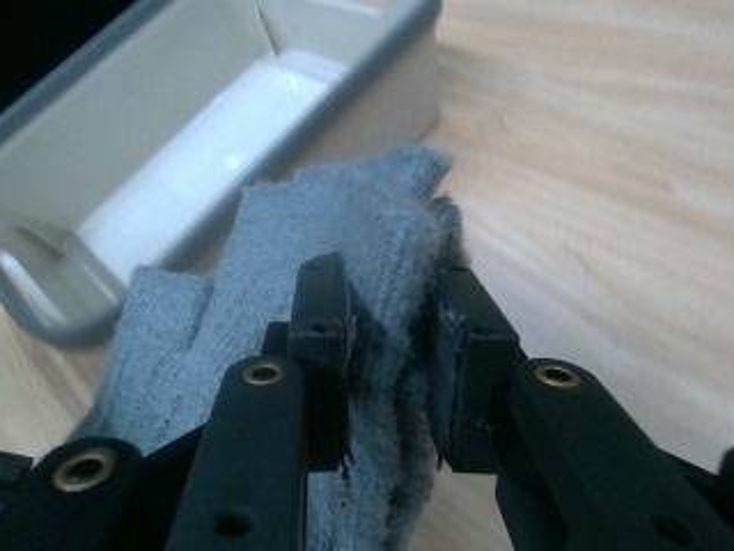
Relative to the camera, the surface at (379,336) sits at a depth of 91 millimeters.
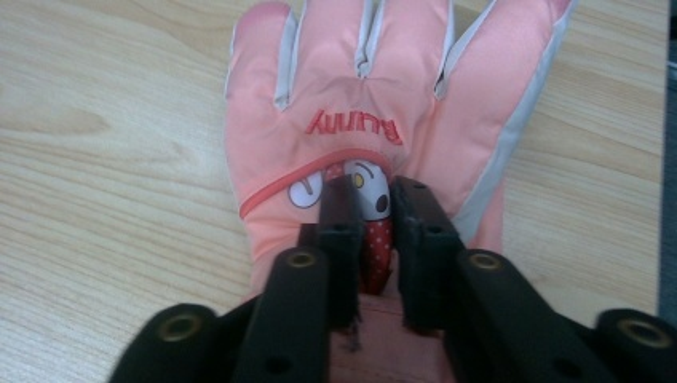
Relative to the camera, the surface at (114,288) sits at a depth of 121 millimeters.
